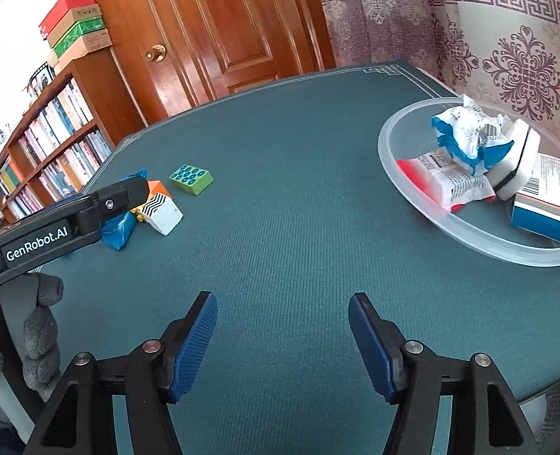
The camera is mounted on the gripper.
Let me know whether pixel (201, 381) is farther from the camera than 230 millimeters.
no
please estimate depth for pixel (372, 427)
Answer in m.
around 0.094 meters
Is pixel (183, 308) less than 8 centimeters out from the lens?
no
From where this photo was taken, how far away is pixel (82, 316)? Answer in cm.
around 20.3 centimeters
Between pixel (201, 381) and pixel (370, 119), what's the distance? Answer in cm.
around 32.9 centimeters
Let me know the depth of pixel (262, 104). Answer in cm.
around 42.2 centimeters
